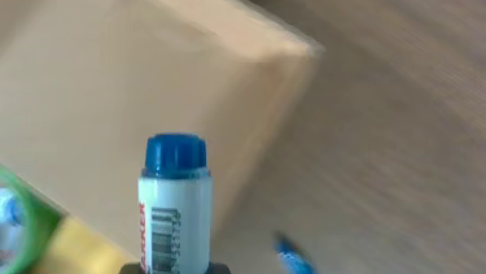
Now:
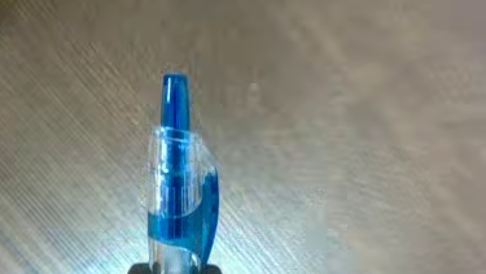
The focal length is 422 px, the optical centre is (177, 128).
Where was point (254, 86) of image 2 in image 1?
[335, 238]
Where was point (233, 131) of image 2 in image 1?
[330, 265]
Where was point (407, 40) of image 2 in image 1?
[411, 200]
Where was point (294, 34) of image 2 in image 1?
[350, 207]
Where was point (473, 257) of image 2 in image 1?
out of view
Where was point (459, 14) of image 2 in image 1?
[434, 182]
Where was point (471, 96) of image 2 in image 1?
[456, 223]
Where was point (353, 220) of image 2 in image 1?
out of view
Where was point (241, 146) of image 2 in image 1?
[336, 273]
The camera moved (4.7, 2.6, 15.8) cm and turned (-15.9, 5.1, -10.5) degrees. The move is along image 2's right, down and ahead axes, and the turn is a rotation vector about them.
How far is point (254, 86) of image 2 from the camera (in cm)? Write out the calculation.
Match in image 1: (335, 238)
Lens distortion: small
With the camera's turn undone = (335, 238) rotated by (15.9, -5.1, 10.5) degrees = (278, 139)
Parallax in y = 139 - 86 = 53 px
Pixels from centre = 139 - 128 = 11 px
Depth = (focal length * move down - pixels from centre * move ahead) / parallax = (422 * 2.6 - 11 * 15.8) / 53 = (1097.2 - 173.8) / 53 = 923.4 / 53 = 17.4 cm
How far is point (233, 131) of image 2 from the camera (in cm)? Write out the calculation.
Match in image 1: (330, 265)
Lens distortion: small
With the camera's turn undone = (330, 265) rotated by (15.9, -5.1, 10.5) degrees = (267, 162)
Parallax in x = 267 - 233 = 34 px
Pixels from centre = 267 - 177 = 90 px
Depth = (focal length * move right - pixels from centre * move ahead) / parallax = (422 * 4.7 - 90 * 15.8) / 34 = (1983.4 - 1422) / 34 = 561.4 / 34 = 16.5 cm
